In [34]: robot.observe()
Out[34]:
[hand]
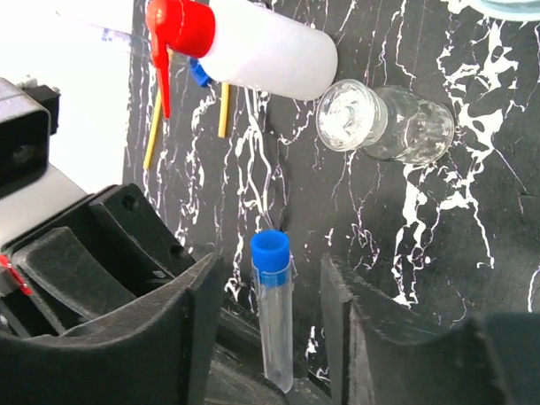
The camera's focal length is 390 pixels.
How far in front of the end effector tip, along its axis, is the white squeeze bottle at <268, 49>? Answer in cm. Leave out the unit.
18.3
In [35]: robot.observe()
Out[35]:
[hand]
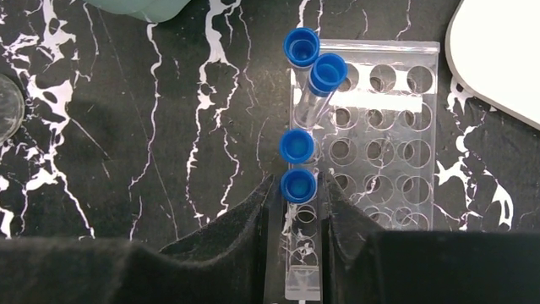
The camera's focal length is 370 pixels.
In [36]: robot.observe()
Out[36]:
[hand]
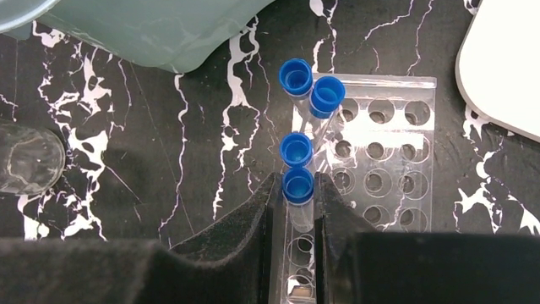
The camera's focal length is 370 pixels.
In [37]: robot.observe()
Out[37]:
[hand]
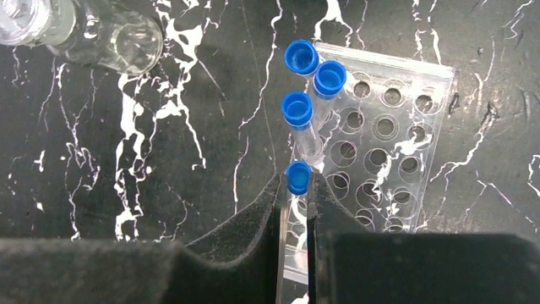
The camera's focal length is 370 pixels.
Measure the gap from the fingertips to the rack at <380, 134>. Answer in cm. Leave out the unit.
9.5
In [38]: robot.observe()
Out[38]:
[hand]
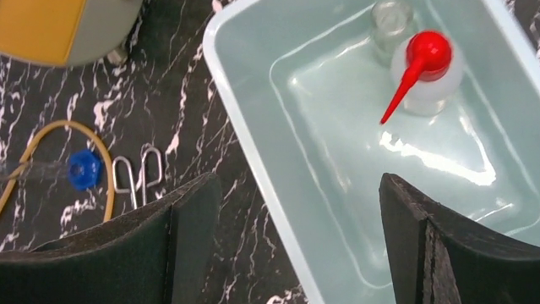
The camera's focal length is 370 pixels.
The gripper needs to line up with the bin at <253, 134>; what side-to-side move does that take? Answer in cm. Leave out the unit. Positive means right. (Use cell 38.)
-4.0
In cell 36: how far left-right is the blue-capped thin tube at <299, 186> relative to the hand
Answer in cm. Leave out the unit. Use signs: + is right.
0.1
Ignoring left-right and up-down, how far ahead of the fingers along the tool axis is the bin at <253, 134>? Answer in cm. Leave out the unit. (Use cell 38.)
10.6
